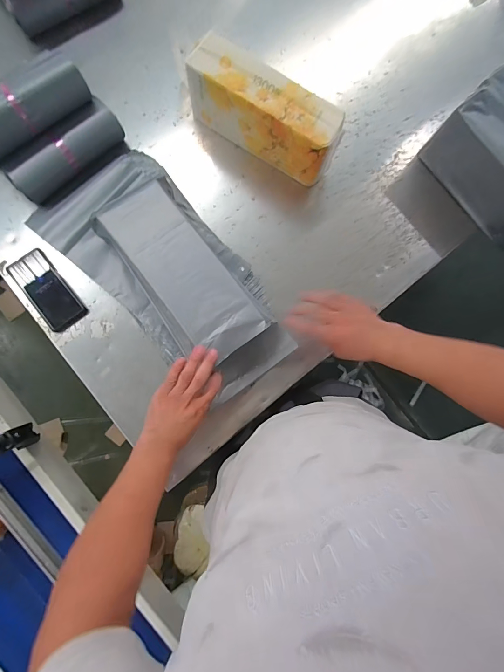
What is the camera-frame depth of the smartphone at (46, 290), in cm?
64.3
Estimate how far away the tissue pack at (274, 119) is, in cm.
66.8
